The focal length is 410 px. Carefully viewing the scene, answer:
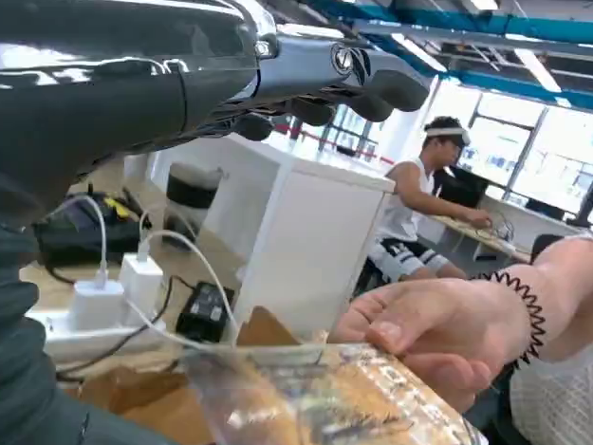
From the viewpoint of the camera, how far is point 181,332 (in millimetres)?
507

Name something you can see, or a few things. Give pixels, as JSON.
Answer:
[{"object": "card", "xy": [329, 402]}]

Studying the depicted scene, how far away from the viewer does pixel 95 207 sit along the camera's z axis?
613mm

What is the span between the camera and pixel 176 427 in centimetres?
30.7

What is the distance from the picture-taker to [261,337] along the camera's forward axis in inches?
13.33

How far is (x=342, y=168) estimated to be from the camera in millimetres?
503

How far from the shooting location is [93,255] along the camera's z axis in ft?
1.851

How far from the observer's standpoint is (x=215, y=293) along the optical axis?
0.556m

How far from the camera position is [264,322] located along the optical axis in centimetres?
33.7
